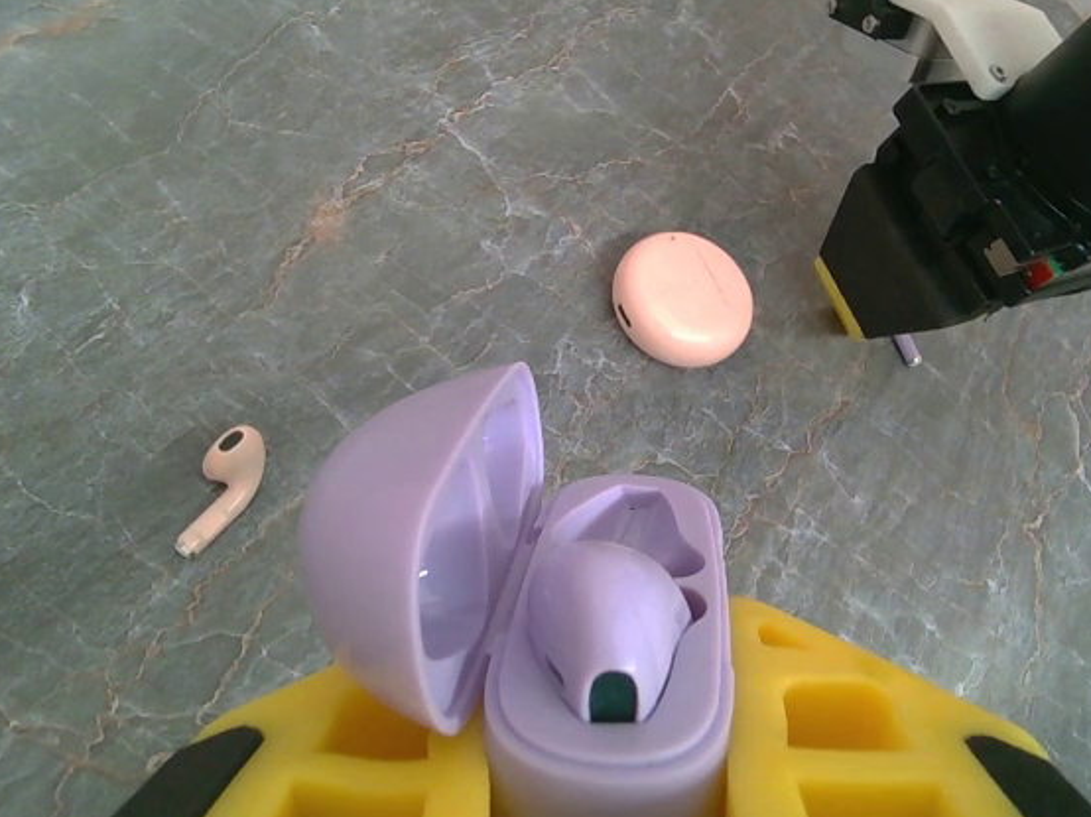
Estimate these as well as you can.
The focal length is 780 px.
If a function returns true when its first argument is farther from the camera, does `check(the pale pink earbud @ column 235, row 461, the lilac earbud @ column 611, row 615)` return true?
Yes

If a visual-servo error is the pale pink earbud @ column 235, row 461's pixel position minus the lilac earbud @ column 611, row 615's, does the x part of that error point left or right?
Left

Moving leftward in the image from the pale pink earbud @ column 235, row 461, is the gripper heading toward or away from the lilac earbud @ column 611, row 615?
Away from

